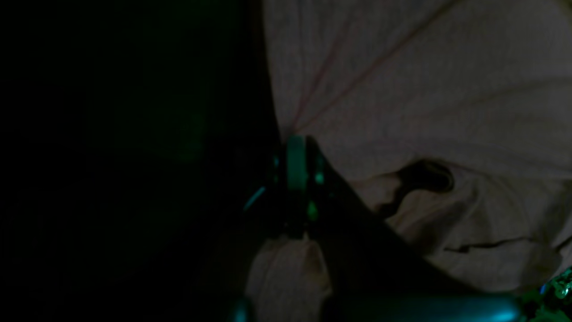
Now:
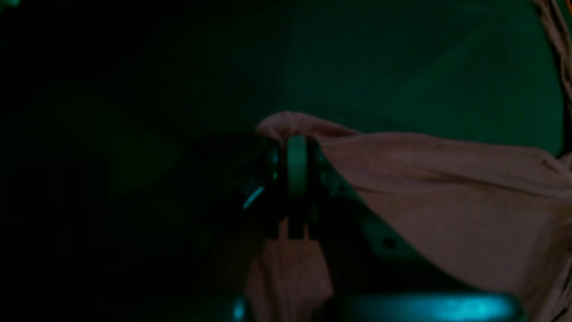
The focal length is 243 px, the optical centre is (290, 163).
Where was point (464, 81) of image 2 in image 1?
out of view
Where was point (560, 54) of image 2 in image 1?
out of view
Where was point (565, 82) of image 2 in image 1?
out of view
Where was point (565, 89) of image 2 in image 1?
out of view
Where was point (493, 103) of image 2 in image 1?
out of view
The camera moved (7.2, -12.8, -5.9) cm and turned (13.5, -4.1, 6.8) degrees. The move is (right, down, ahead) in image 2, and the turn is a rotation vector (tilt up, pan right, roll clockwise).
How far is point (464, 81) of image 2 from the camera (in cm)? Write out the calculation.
In image 1: out of view, so can't triangulate
Depth by eye ≈ 25.3 cm
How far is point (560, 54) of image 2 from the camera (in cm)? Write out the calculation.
In image 1: out of view, so can't triangulate
Depth by eye ≈ 30.6 cm
